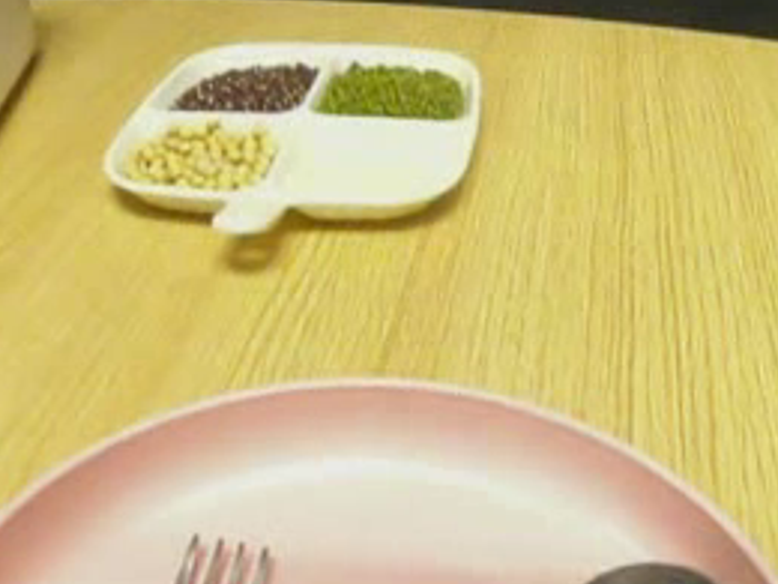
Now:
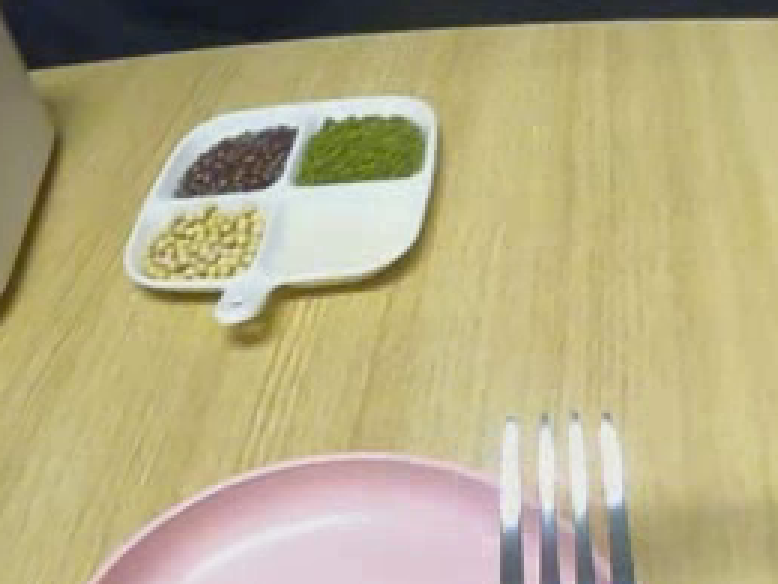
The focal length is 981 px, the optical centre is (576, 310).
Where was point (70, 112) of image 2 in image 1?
[56, 33]
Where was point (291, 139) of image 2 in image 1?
[311, 76]
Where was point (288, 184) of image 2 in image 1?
[309, 112]
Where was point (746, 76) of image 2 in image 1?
out of view
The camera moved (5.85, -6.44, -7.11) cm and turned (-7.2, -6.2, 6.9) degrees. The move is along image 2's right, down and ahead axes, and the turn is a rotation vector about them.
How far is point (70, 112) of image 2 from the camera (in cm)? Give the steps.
Same point in image 1: (56, 33)
Lens distortion: too large to triangulate
Estimated depth ~ 61.4 cm
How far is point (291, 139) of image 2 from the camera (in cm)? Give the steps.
Same point in image 1: (311, 76)
Lens distortion: too large to triangulate
Estimated depth ~ 51.9 cm
